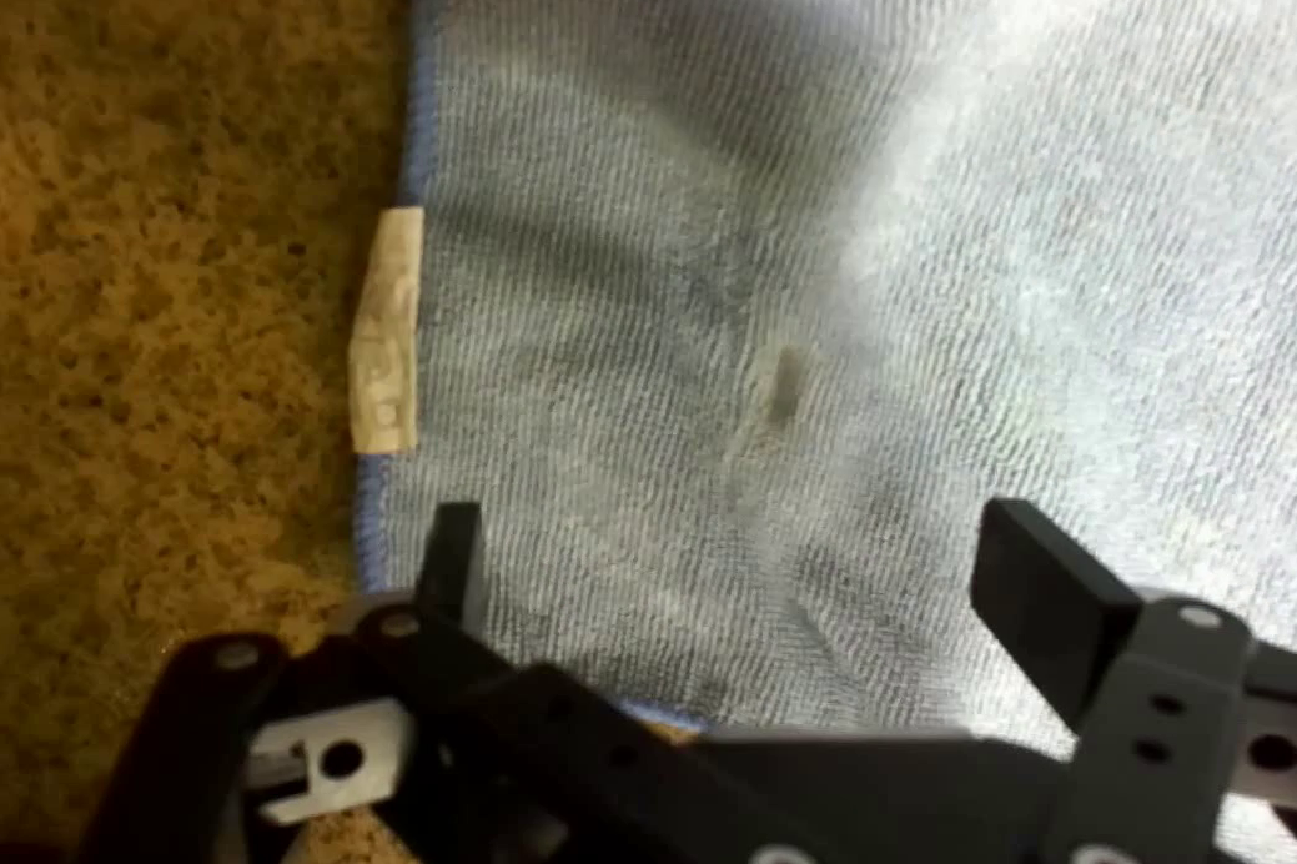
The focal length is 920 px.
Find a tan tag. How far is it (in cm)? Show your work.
Position in the image: (388, 302)
Opposite edges: (381, 454), (388, 212)
Size in pixels = sqrt((388 - 381)^2 + (454 - 212)^2) = 242 px
Physical size: about 4.5 cm
Depth = focal length * physical size / size in pixels = 920 * 4.5 / 242 = 17.1 cm
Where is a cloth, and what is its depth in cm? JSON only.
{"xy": [893, 255], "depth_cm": 17.9}
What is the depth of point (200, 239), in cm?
18.0
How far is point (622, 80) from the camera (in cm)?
17.2
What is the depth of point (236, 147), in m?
0.177
